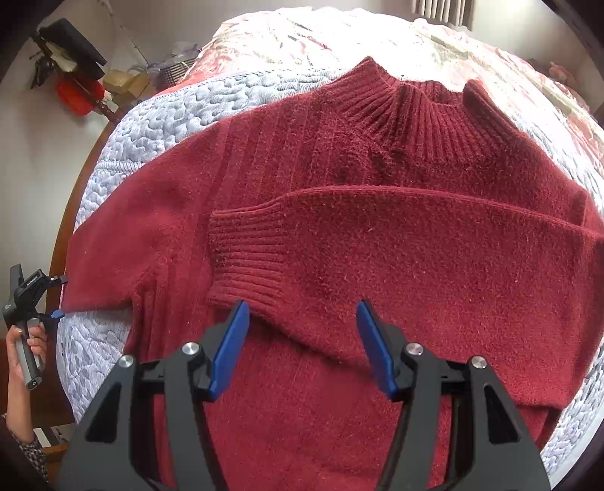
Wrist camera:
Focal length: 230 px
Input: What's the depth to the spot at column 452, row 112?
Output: Somewhere near 14.0 centimetres.
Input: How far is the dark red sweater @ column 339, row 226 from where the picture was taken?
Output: Roughly 16.6 centimetres from the viewpoint.
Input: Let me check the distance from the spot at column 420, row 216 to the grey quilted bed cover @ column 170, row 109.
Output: Approximately 39.9 centimetres.
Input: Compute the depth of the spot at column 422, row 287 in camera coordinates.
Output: The spot at column 422, row 287 sits about 15.0 centimetres away.
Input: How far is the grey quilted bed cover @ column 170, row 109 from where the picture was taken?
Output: I'd estimate 28.9 centimetres.
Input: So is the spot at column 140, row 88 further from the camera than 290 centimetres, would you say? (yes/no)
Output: No
